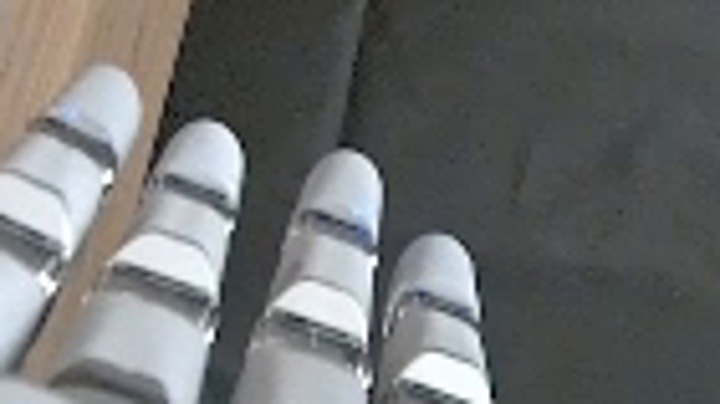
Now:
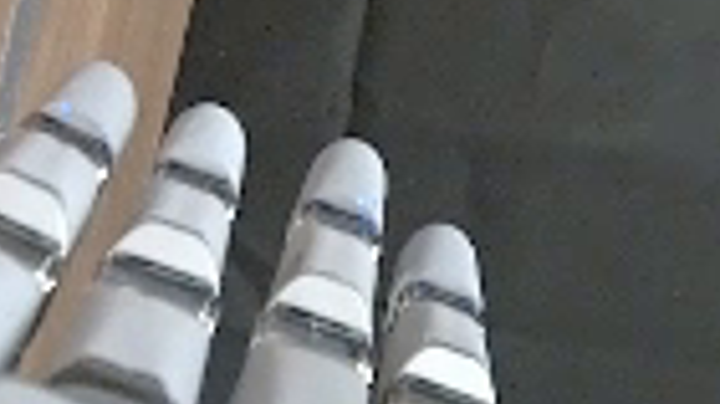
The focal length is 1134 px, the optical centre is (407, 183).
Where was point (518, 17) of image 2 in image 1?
[503, 125]
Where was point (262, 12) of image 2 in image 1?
[241, 105]
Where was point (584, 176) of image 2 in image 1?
[571, 291]
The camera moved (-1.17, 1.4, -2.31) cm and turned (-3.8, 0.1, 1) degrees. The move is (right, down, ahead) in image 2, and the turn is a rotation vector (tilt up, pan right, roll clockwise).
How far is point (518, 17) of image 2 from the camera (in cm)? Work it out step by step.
Same point in image 1: (503, 125)
Lens distortion: small, but non-square pixels can throw off triangulation
Depth by eye ≈ 58.9 cm
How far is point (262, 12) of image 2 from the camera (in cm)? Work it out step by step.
Same point in image 1: (241, 105)
Lens distortion: small, but non-square pixels can throw off triangulation
Depth by eye ≈ 57.8 cm
